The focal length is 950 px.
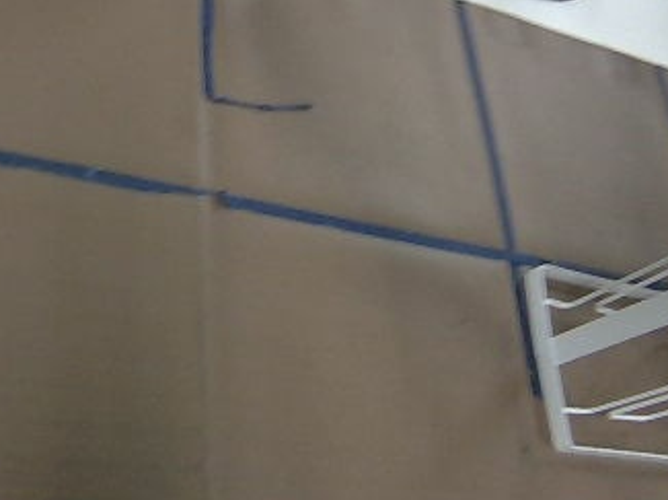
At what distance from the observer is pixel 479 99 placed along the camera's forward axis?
76.8 cm

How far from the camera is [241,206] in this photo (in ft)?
1.969

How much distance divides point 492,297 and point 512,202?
3.47 inches

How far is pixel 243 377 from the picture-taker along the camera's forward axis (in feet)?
1.825

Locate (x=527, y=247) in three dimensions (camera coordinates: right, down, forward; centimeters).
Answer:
(14.3, -0.2, 72.9)

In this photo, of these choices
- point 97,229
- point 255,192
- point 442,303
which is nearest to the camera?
point 97,229

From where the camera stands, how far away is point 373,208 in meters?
0.662

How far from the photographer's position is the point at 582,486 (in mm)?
671

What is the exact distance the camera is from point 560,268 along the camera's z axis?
72.8 centimetres

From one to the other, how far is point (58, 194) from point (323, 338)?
18.6cm

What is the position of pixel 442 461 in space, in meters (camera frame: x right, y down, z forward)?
(0.067, 0.132, 0.614)

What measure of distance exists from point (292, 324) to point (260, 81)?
0.173 meters

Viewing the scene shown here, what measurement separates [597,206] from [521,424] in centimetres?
22.0

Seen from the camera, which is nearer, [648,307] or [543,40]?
[648,307]

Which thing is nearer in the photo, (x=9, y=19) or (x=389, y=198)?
(x=9, y=19)

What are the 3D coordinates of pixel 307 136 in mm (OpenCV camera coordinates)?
(-18, -78, 652)

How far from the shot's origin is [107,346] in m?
0.516

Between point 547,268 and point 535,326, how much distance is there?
0.047 metres

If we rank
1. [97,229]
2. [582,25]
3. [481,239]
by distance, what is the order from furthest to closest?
[582,25] > [481,239] > [97,229]

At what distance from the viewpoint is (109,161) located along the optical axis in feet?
1.833

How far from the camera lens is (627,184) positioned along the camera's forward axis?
32.57 inches

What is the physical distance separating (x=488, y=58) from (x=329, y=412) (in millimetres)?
355

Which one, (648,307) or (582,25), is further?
(582,25)
